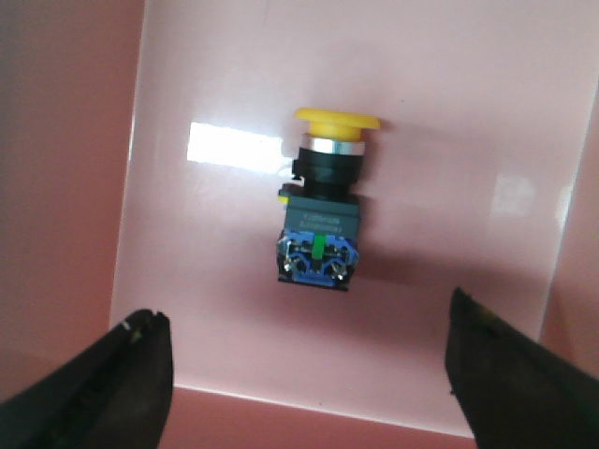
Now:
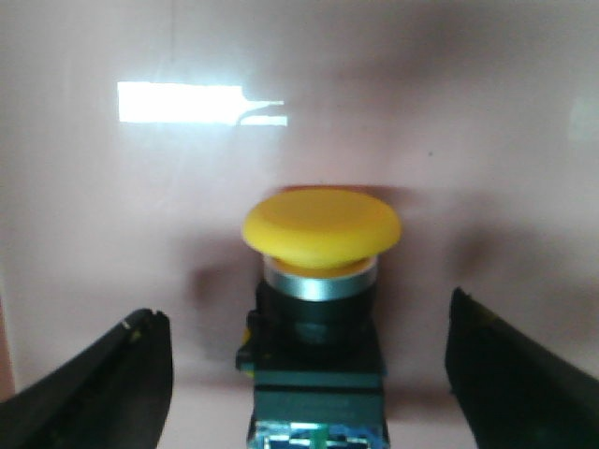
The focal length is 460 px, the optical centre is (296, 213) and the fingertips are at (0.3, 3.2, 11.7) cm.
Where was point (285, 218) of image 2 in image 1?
[317, 106]
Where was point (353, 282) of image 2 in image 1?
[350, 147]
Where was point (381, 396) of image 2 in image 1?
[358, 219]
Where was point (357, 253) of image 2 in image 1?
[355, 124]
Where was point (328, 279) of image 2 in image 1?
[337, 141]
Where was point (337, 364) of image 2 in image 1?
[335, 198]
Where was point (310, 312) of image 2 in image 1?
[325, 161]
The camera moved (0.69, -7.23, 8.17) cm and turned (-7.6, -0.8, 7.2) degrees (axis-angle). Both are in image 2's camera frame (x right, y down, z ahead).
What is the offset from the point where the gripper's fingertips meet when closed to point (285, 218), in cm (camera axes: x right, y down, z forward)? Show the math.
Same point in image 1: (317, 106)
Lens distortion: small
Without the rotation = (317, 106) rotated by (7.6, 0.8, -7.2) degrees = (306, 37)
Disparity in y = 37 - 218 = -181 px
Pixels from centre = 37 - 213 = -176 px
Depth = (focal length × move down - pixels from centre × move ahead) / disparity = (460 × (-7.23) - (-176) × 8.17) / (-181) = (-3325.8 - (-1437.92)) / (-181) = -1887.88 / (-181) = 10.4 cm
Right of the camera = (x - centre x) × depth / focal length = (285 - 296) × 10.4 / 460 = -0.2 cm
Down from the camera = (y - centre y) × depth / focal length = (218 - 213) × 10.4 / 460 = 0.1 cm
From the fingertips = (right, down, depth) - fingertips = (-0.2, 0.1, 10.4) - (0.3, 3.2, 11.7) = (-0.5, -3.1, -1.3) cm
Would the fingertips close on that exact spot? no
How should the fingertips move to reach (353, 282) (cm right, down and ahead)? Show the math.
Same point in image 1: (350, 147)
Lens distortion: small
Without the rotation = (350, 147) rotated by (7.6, 0.8, -7.2) degrees = (345, 76)
Disparity in y = 76 - 282 = -206 px
Pixels from centre = 76 - 213 = -137 px
Depth = (focal length × move down - pixels from centre × move ahead) / disparity = (460 × (-7.23) - (-137) × 8.17) / (-206) = (-3325.8 - (-1119.29)) / (-206) = -2206.51 / (-206) = 10.7 cm
Right of the camera = (x - centre x) × depth / focal length = (353 - 296) × 10.7 / 460 = 1.3 cm
Down from the camera = (y - centre y) × depth / focal length = (282 - 213) × 10.7 / 460 = 1.6 cm
From the fingertips = (right, down, depth) - fingertips = (1.3, 1.6, 10.7) - (0.3, 3.2, 11.7) = (1.0, -1.6, -1.0) cm
Would the fingertips close on that exact spot? no
